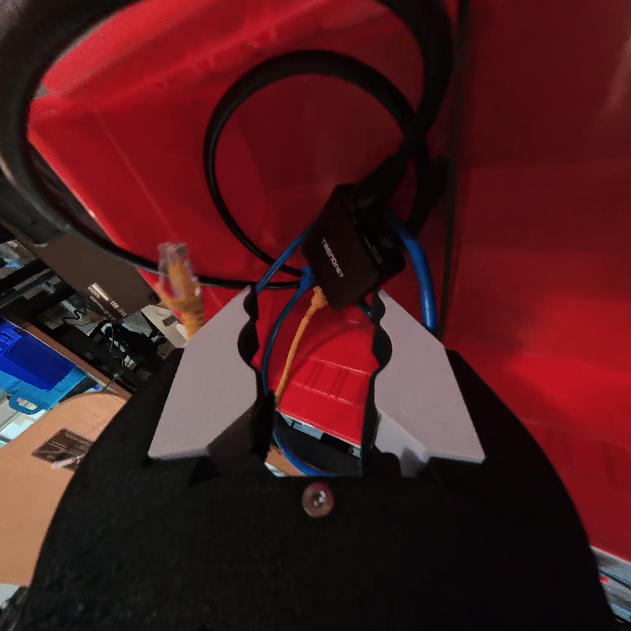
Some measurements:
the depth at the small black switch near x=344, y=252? 138mm.
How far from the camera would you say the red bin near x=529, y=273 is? 150mm.
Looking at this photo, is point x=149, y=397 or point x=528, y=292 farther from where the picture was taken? Point x=528, y=292.
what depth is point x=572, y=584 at 43mm.
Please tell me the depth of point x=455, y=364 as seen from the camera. 86mm.
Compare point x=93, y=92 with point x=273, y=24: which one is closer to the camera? Point x=273, y=24.
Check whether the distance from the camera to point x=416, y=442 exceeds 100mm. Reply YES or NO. NO.
